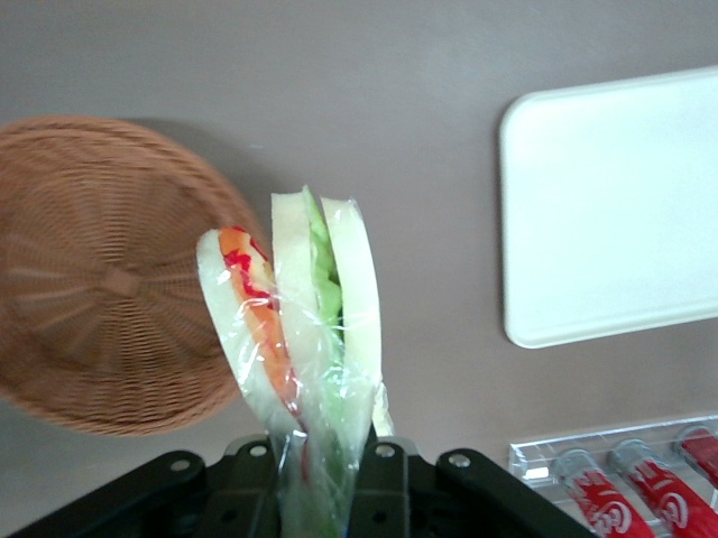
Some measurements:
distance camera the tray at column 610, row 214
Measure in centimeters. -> 44.6cm
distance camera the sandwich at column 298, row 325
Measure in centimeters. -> 12.4cm
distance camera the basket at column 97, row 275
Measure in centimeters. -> 40.5cm
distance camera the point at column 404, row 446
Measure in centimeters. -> 12.5cm
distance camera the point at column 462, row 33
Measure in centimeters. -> 37.8cm
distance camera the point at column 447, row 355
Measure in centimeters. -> 48.9cm
